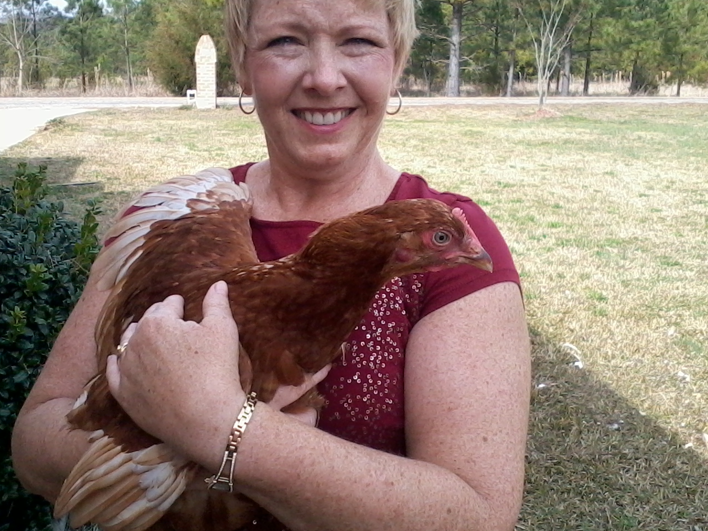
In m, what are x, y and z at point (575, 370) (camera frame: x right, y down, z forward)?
(1.51, 0.72, 5.18)

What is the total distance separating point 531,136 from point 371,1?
1801 cm

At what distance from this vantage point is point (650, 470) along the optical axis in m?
4.11

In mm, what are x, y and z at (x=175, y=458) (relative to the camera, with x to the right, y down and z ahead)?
(-304, 330, 1287)

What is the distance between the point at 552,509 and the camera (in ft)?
12.4

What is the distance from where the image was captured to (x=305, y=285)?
1437mm

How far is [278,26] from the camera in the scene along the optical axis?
60.6 inches

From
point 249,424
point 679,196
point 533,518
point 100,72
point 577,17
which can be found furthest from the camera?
point 100,72

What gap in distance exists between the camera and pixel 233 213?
170 cm

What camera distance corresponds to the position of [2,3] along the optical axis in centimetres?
4087

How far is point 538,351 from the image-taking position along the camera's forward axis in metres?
5.45

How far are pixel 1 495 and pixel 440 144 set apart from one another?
47.9ft

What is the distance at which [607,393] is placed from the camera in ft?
16.0

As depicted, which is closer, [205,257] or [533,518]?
[205,257]

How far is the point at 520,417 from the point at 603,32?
42613 mm

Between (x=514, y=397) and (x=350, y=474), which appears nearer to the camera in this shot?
(x=350, y=474)

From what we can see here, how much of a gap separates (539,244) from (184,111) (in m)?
17.9

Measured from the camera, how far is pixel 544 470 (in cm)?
412

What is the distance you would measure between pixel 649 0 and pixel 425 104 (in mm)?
19116

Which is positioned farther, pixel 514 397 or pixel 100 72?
pixel 100 72

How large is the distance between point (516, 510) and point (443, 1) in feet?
122

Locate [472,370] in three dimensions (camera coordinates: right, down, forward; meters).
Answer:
(0.22, 0.19, 1.39)

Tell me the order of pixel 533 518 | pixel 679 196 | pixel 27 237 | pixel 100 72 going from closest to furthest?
pixel 27 237 < pixel 533 518 < pixel 679 196 < pixel 100 72
